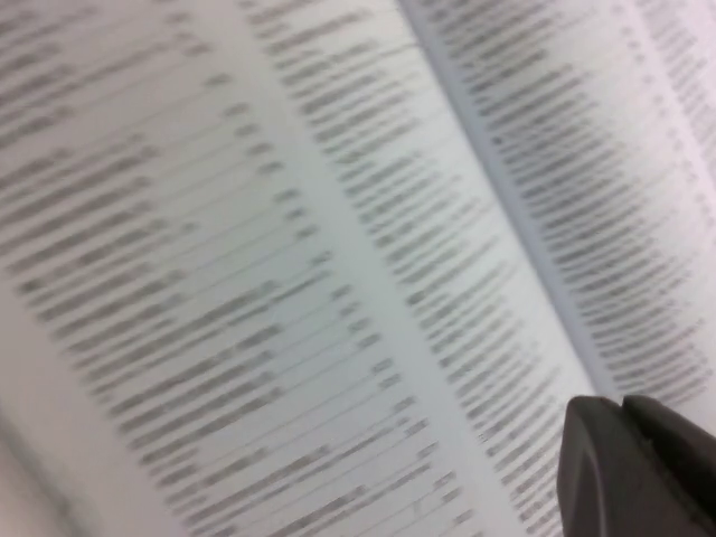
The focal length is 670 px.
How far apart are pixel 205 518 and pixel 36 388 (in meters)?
0.067

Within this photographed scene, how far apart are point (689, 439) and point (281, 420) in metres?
0.159

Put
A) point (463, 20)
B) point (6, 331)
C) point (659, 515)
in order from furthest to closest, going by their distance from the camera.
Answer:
point (463, 20)
point (6, 331)
point (659, 515)

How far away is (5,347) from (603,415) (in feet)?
0.566

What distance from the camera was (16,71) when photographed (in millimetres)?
204

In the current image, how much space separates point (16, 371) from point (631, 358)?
9.14 inches

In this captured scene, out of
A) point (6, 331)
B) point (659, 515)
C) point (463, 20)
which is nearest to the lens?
point (659, 515)

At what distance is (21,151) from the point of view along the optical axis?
0.667 feet

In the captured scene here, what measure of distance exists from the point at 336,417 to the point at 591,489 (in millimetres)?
148

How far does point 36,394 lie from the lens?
0.660ft

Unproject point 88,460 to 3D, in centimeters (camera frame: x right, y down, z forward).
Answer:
(-8.2, 5.8, 20.6)

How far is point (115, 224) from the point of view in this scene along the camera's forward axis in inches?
8.28

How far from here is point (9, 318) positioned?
200mm

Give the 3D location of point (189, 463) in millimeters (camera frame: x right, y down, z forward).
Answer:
(-55, 62, 217)

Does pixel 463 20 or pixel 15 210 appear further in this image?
pixel 463 20

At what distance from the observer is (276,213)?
0.752 feet

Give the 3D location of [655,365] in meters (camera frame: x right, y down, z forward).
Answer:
(0.125, 0.040, 0.286)

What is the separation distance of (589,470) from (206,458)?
0.151 metres

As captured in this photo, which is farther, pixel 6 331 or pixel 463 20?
pixel 463 20

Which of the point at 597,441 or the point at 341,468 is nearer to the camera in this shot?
the point at 597,441

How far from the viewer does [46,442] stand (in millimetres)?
202

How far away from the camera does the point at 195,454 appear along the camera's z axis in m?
0.218

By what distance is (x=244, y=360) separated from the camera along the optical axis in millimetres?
225
